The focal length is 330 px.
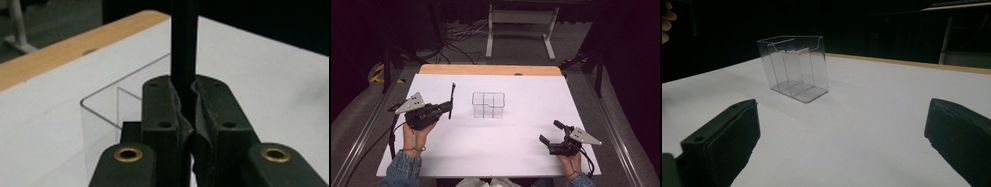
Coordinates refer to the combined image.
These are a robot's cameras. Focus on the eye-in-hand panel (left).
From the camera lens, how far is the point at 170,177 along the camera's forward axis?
0.082m

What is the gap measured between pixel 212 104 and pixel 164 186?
0.088 ft

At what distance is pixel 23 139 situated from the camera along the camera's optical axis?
0.360 meters

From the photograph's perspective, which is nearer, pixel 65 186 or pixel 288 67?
pixel 65 186

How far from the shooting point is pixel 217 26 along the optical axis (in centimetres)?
68.7

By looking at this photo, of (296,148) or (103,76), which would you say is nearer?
(296,148)

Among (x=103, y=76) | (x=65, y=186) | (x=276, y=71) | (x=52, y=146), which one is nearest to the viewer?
(x=65, y=186)

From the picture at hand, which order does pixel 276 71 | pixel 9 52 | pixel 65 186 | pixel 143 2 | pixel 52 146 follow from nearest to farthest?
1. pixel 65 186
2. pixel 52 146
3. pixel 276 71
4. pixel 143 2
5. pixel 9 52

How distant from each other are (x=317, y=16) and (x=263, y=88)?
49.8 cm

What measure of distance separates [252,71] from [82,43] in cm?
30.9

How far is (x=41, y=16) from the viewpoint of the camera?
8.126 ft

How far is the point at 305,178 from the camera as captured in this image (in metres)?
0.067

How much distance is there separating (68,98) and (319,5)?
2.344 ft

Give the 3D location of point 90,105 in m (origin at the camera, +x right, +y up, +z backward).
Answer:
(-0.059, -0.010, -0.260)

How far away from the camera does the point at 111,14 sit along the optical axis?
1615 mm

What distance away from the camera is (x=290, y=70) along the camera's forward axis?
0.546 m

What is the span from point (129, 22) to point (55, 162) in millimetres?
447

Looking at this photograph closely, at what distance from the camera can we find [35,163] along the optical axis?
33.1cm

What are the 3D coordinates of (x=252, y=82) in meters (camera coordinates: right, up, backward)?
(0.134, 0.015, -0.506)

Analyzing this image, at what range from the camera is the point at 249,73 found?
0.530 metres

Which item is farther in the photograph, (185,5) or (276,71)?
(276,71)

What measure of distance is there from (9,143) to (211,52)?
36.3 centimetres

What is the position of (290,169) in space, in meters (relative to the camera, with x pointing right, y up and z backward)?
(0.027, -0.016, -0.070)
